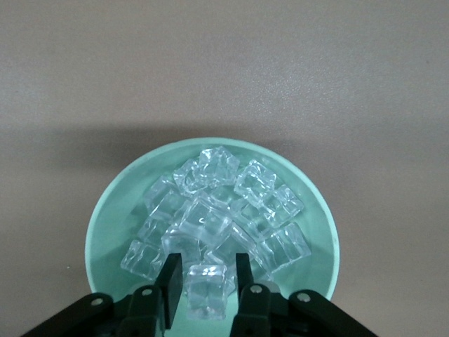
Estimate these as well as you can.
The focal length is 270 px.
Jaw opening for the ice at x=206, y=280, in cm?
about 2.3 cm
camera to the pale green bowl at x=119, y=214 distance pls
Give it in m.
about 0.154 m
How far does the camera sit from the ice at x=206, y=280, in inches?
about 6.2 in
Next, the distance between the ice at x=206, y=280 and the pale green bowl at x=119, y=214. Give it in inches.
about 2.5 in
